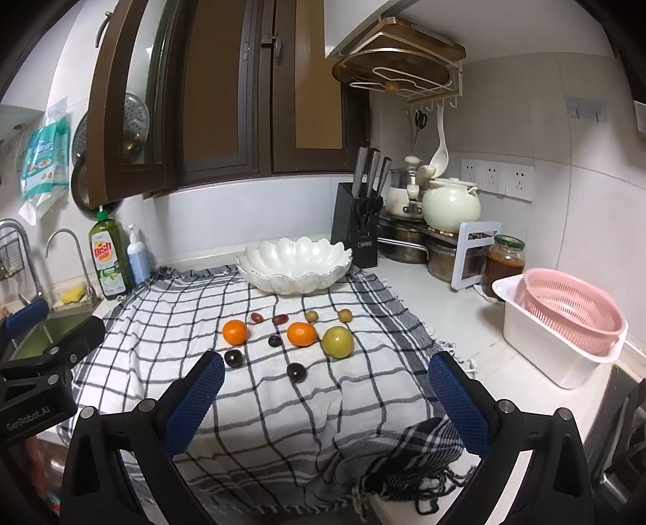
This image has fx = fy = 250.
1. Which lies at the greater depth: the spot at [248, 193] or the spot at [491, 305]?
the spot at [248, 193]
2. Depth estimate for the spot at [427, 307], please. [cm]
about 49.6 centimeters
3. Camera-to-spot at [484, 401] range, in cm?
about 6.8 centimeters
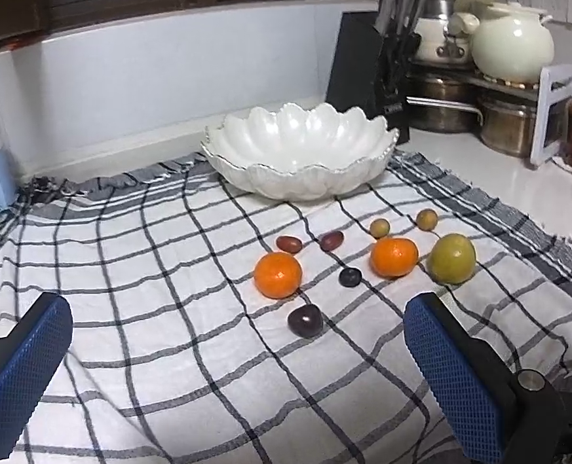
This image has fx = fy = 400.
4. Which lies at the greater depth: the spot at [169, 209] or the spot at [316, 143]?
the spot at [316, 143]
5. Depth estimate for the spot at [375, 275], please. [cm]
about 39.8 centimeters
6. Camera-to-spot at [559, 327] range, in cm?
about 30.3 centimeters
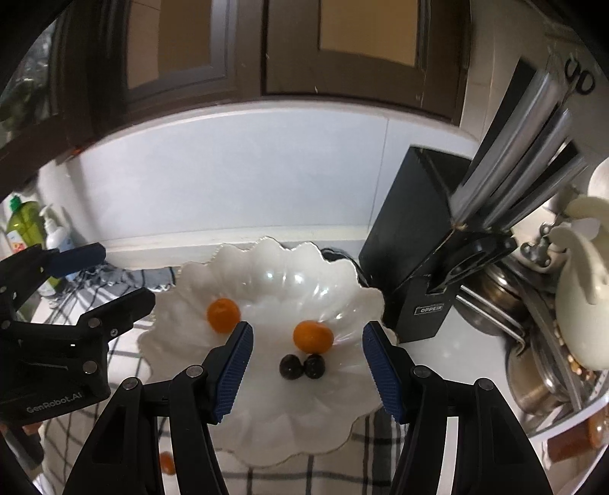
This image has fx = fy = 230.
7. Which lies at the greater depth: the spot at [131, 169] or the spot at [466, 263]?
the spot at [131, 169]
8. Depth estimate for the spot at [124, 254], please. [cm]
about 35.5 centimeters
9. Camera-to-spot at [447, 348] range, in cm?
about 28.1 centimeters
